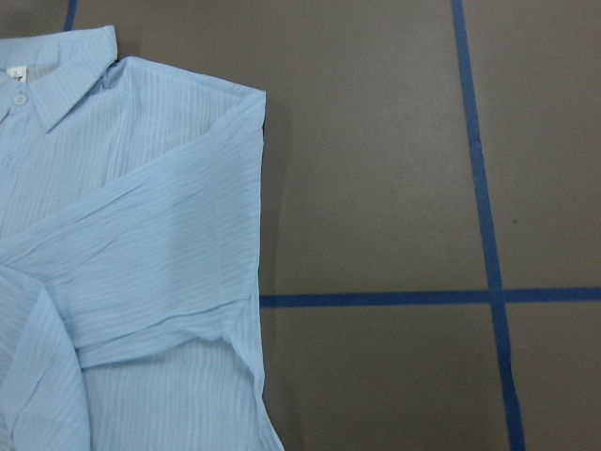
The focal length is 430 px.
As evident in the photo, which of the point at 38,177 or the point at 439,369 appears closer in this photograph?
the point at 439,369

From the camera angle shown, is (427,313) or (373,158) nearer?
(427,313)

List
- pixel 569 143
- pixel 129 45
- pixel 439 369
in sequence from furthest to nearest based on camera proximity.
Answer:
pixel 129 45
pixel 569 143
pixel 439 369

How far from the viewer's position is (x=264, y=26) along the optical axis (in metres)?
0.410

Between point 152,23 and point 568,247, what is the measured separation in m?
0.420

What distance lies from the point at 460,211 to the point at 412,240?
4.2 centimetres

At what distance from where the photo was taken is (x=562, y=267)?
0.993ft

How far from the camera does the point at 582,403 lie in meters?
0.275

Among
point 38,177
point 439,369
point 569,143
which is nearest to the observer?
point 439,369

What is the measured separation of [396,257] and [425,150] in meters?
0.091

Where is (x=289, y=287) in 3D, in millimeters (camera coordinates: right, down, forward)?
(-9, 48, 327)

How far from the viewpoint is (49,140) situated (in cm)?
37.9

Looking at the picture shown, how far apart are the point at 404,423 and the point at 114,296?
0.228 metres

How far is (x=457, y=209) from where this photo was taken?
327mm

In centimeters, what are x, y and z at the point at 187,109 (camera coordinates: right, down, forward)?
(-10.0, -10.0, 38.0)

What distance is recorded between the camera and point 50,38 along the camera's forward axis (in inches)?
16.50

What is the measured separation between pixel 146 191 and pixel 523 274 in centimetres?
29.0

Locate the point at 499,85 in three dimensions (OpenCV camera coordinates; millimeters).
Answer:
(161, -113, 355)

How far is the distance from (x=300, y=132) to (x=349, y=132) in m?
0.041

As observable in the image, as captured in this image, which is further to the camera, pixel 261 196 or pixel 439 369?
pixel 261 196

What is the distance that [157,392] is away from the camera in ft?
1.013

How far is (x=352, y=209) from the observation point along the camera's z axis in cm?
33.9

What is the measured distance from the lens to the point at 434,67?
14.52 inches
